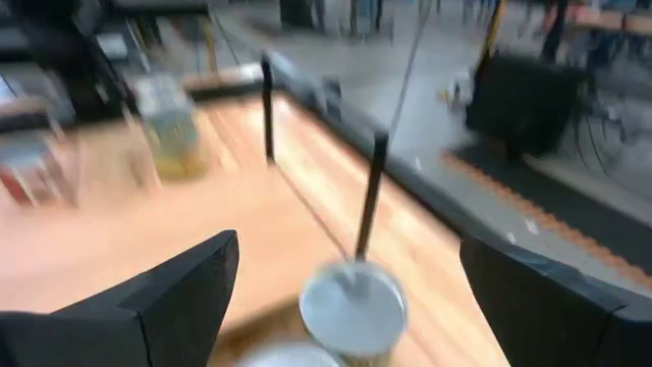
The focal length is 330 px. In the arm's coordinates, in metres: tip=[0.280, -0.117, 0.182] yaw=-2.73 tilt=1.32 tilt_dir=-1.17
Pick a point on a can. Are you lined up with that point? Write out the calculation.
Can: at (351, 300)
Where the gripper would land if lowered straight down: below the picture
Error right in the picture ≈ 0.011 m
Error up in the picture ≈ 0.051 m
Picture right, in the arm's axes = (cos(yaw), sin(yaw)) = (cos(-2.73), sin(-2.73)) = (-0.916, -0.400)
Picture up, in the arm's axes = (-sin(yaw), cos(yaw)) = (0.400, -0.916)
Move = error right × picture right + error up × picture up = 0.011 × (-0.916, -0.400) + 0.051 × (0.400, -0.916) = (0.010, -0.051) m
Target = tip + move = (0.280, -0.117) + (0.010, -0.051) = (0.290, -0.168) m
Length of the move = √(0.010² + (-0.051)²) = 0.052 m
Lined up (within 0.02 m)? 0.052 ≥ 0.02, so no
